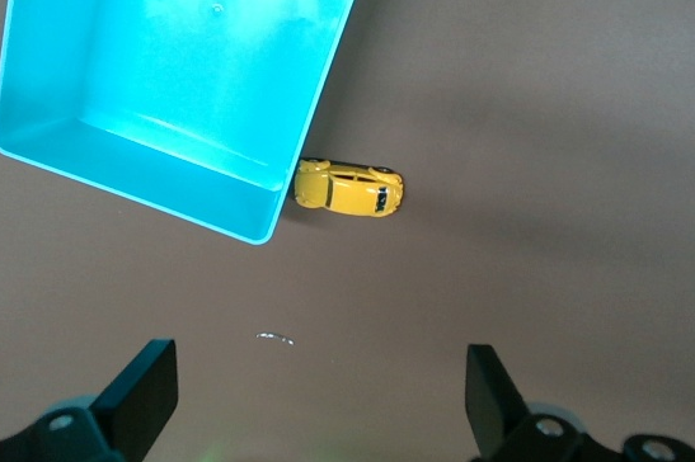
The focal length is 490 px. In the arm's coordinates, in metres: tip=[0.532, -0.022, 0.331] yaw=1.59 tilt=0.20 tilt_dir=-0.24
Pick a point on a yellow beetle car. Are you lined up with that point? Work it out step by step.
Yellow beetle car: at (353, 189)
Where the gripper would land: (359, 154)
Gap right in the image ~ -0.005 m
Gap up in the image ~ -0.027 m
Image right, in the arm's axes = (cos(yaw), sin(yaw)) = (cos(1.59), sin(1.59)) = (-0.019, 1.000)
Image up, in the arm's axes = (-sin(yaw), cos(yaw)) = (-1.000, -0.019)
Move = gap right * image right + gap up * image up = -0.005 * (-0.019, 1.000) + (-0.027) * (-1.000, -0.019) = (0.027, -0.004) m
Goal = tip + move = (0.532, -0.022) + (0.027, -0.004) = (0.559, -0.026) m
Distance to move = sqrt(0.027**2 + (-0.004)**2) = 0.027 m
Lined up (within 0.02 m)? 0.027 >= 0.02, so no
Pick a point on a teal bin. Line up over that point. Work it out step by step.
Teal bin: at (178, 3)
Where the gripper would land: (359, 154)
Gap right in the image ~ -0.164 m
Gap up in the image ~ 0.146 m
Image right, in the arm's axes = (cos(yaw), sin(yaw)) = (cos(1.59), sin(1.59)) = (-0.019, 1.000)
Image up, in the arm's axes = (-sin(yaw), cos(yaw)) = (-1.000, -0.019)
Move = gap right * image right + gap up * image up = -0.164 * (-0.019, 1.000) + 0.146 * (-1.000, -0.019) = (-0.143, -0.167) m
Goal = tip + move = (0.532, -0.022) + (-0.143, -0.167) = (0.389, -0.189) m
Distance to move = sqrt((-0.143)**2 + (-0.167)**2) = 0.220 m
Lined up already (within 0.02 m)? 0.220 >= 0.02, so no
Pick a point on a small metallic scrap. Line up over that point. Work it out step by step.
Small metallic scrap: at (261, 335)
Where the gripper would land: (359, 154)
Gap right in the image ~ -0.117 m
Gap up in the image ~ -0.213 m
Image right, in the arm's axes = (cos(yaw), sin(yaw)) = (cos(1.59), sin(1.59)) = (-0.019, 1.000)
Image up, in the arm's axes = (-sin(yaw), cos(yaw)) = (-1.000, -0.019)
Move = gap right * image right + gap up * image up = -0.117 * (-0.019, 1.000) + (-0.213) * (-1.000, -0.019) = (0.215, -0.113) m
Goal = tip + move = (0.532, -0.022) + (0.215, -0.113) = (0.747, -0.135) m
Distance to move = sqrt(0.215**2 + (-0.113)**2) = 0.243 m
Lined up already (within 0.02 m)? 0.243 >= 0.02, so no
